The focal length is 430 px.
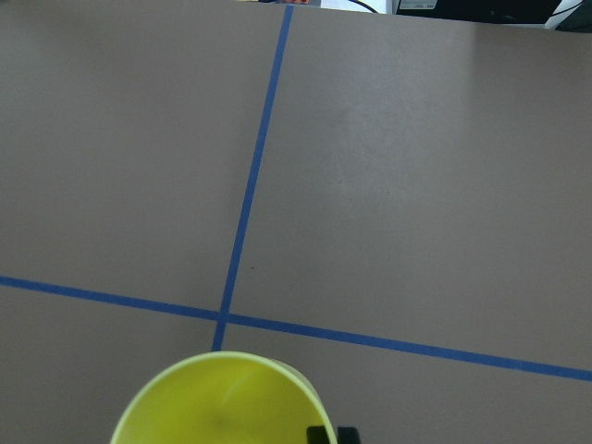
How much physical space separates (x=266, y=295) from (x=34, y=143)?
1.125 feet

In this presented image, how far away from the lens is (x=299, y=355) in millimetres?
444

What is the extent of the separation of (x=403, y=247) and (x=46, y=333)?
0.400 m

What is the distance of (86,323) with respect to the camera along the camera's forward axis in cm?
46.3

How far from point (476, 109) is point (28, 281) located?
552 millimetres

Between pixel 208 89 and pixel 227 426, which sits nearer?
pixel 227 426

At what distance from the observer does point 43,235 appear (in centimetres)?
49.1

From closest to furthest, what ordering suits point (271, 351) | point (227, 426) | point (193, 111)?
point (227, 426) < point (271, 351) < point (193, 111)

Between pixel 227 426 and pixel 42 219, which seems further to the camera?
pixel 42 219

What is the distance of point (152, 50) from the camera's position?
21.52 inches

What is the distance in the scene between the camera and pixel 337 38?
537 millimetres

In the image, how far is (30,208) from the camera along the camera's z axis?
19.71 inches

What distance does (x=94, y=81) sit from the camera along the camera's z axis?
0.539 metres

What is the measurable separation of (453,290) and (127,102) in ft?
1.456

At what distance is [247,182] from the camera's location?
0.495 metres

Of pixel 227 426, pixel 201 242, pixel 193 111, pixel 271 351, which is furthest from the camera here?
pixel 193 111

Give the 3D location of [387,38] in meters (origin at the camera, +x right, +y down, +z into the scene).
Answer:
(0.113, -0.227, 0.532)

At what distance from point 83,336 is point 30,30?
0.410m

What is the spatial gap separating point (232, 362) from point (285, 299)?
0.866ft

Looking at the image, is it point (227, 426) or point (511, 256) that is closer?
point (227, 426)

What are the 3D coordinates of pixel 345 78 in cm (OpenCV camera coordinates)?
(6.0, -17.4, 52.2)

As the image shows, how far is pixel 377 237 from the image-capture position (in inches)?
18.54

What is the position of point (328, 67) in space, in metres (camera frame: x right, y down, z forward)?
(0.040, -0.188, 0.527)
